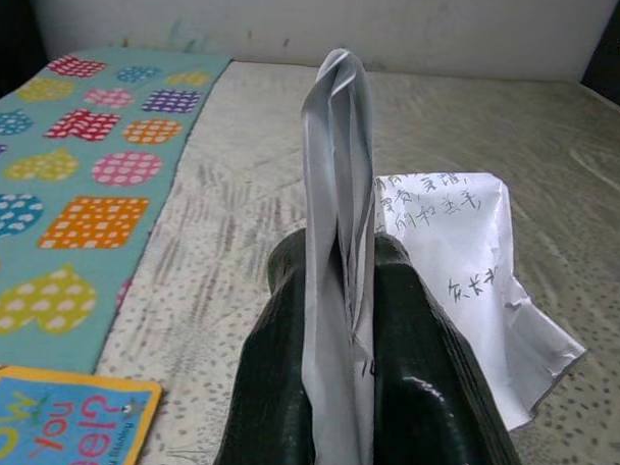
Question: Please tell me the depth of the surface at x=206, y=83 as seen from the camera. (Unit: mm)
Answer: about 1182 mm

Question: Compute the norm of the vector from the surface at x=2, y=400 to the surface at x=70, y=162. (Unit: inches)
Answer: about 20.3 in

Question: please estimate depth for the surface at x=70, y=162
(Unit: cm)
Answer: about 80.1 cm

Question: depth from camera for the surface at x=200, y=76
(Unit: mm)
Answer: about 1210 mm

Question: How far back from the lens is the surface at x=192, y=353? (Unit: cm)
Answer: about 49.1 cm

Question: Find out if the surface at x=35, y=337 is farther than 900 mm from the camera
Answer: no

